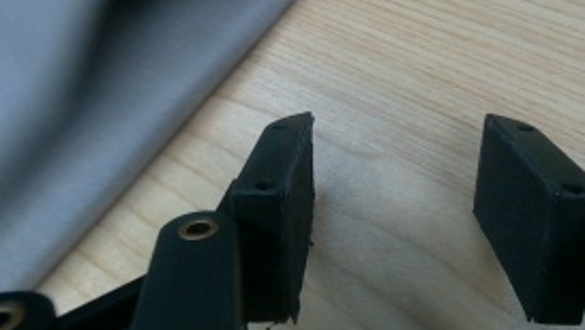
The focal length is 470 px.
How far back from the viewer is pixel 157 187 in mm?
121

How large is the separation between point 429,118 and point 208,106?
2.35 inches

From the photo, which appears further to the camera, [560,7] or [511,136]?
[560,7]

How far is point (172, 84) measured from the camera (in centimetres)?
13.3

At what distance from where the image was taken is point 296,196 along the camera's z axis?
0.078 metres

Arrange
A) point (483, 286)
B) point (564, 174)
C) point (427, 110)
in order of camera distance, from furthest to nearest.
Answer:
point (427, 110) > point (483, 286) > point (564, 174)

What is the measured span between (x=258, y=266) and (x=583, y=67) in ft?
0.349

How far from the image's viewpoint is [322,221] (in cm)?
11.1

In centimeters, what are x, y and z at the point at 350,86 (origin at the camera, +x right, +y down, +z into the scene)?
(1.6, -2.2, 12.6)

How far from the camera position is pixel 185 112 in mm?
129

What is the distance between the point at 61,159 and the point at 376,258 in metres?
0.083

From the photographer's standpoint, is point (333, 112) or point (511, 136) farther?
point (333, 112)

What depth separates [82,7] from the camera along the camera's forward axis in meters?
0.138

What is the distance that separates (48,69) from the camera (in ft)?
0.442

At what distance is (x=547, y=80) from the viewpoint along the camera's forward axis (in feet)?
0.391

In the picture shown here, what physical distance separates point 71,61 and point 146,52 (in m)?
0.020

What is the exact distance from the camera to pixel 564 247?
6.5 centimetres

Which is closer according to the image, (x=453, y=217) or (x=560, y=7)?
(x=453, y=217)

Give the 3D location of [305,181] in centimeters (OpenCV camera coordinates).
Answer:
(0.3, 0.3, 8.6)

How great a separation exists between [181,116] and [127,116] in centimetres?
1.4

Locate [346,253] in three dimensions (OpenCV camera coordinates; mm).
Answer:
(12, 20, 106)

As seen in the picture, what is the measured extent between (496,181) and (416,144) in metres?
0.036

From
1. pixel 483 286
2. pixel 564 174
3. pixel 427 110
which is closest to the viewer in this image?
pixel 564 174
